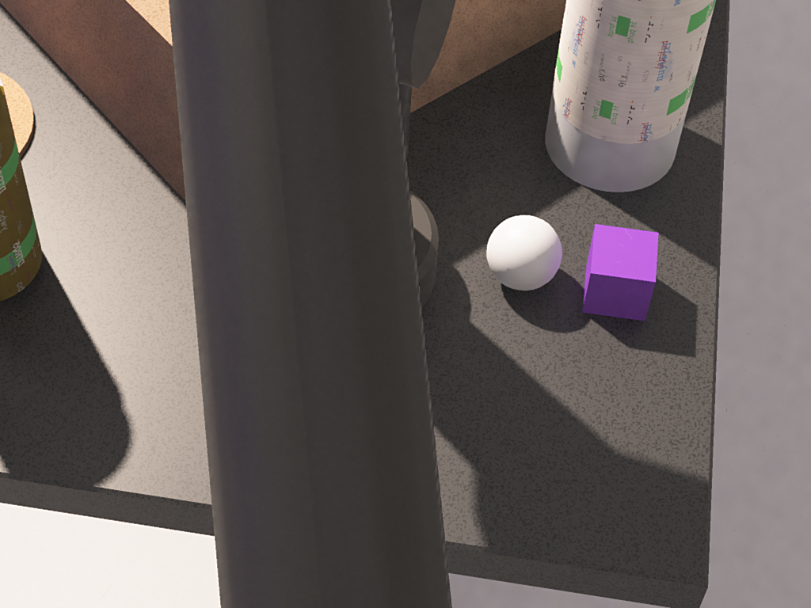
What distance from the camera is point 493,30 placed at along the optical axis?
0.902 m

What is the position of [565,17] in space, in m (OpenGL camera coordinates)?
(0.085, 0.152, -0.816)

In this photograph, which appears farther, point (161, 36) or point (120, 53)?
point (120, 53)

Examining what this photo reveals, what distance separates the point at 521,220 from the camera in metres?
0.805

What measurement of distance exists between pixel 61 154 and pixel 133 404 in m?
0.178

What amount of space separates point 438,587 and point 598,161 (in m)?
0.538

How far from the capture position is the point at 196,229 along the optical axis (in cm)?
35.2

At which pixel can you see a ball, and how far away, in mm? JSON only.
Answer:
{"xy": [524, 252], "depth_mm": 795}

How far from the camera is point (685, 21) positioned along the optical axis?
0.774 metres

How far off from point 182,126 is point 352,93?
0.043m

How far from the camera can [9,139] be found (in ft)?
2.423

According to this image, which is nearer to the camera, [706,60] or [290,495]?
[290,495]

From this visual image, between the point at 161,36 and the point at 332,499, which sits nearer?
the point at 332,499

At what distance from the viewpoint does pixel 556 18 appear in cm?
93.9

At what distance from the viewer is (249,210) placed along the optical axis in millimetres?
340

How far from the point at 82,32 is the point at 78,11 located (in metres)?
0.015

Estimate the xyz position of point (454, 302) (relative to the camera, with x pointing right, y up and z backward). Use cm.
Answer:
(2.6, 0.1, -81.8)

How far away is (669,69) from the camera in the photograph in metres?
0.798
